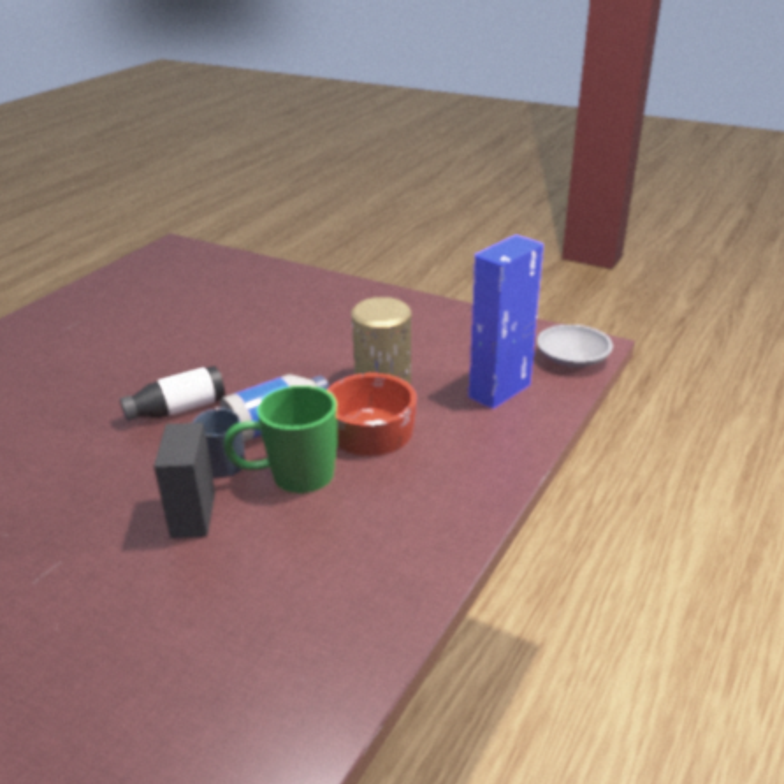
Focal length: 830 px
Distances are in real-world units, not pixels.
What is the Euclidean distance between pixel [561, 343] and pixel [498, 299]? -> 23 cm.
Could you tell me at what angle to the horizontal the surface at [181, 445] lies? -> 0°.
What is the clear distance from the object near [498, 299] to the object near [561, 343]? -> 4 cm.
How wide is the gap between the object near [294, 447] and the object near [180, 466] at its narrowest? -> 2 cm.
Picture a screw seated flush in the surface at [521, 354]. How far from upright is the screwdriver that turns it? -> 90°.
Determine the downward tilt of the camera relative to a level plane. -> 33°.
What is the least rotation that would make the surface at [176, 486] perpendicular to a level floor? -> 0°.
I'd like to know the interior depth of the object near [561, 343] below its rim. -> 2 cm.
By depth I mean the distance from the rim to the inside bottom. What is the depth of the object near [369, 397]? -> 5 cm.
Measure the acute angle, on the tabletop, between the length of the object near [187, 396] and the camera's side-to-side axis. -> 29°.
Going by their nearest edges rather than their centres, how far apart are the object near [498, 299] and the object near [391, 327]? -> 8 cm.
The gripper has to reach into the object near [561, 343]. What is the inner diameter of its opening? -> 9 cm.
